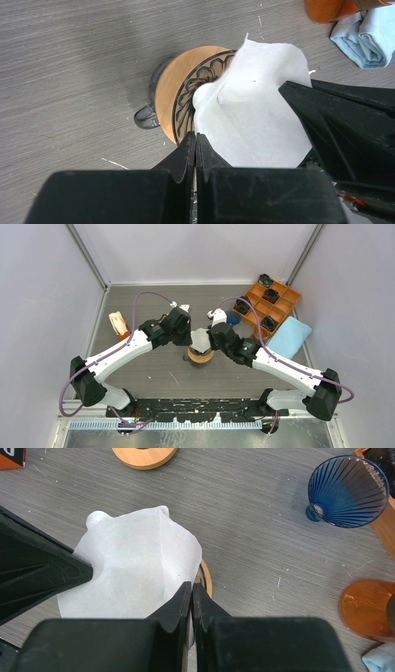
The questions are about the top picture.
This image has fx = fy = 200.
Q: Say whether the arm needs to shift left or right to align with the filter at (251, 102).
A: right
